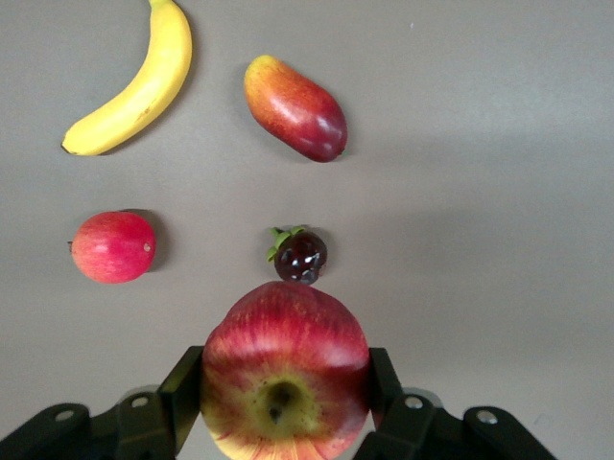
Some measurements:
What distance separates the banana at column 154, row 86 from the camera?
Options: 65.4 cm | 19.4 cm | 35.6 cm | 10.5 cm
35.6 cm

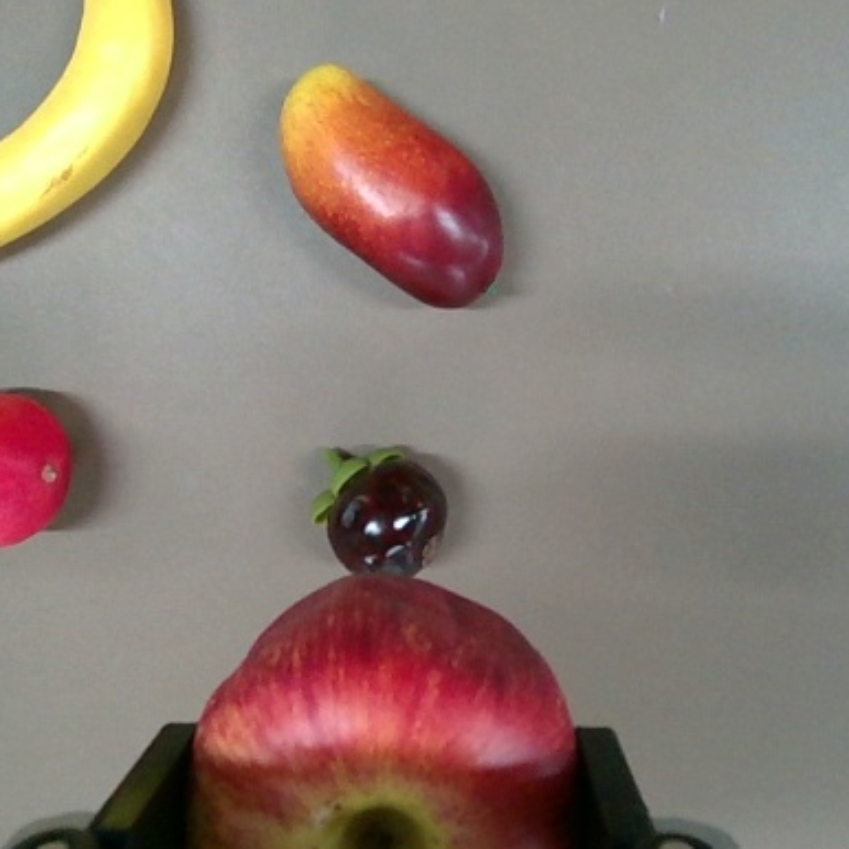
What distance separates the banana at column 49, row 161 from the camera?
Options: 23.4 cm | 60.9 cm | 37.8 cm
37.8 cm

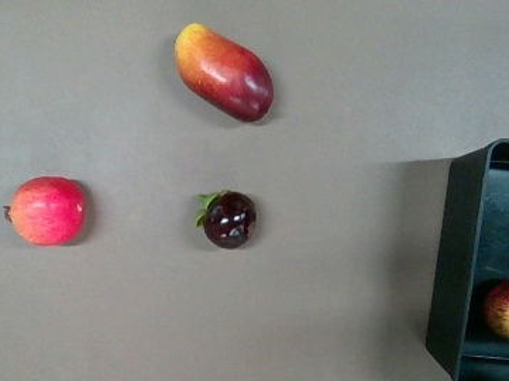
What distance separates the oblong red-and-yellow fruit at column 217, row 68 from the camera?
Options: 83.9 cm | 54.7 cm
54.7 cm

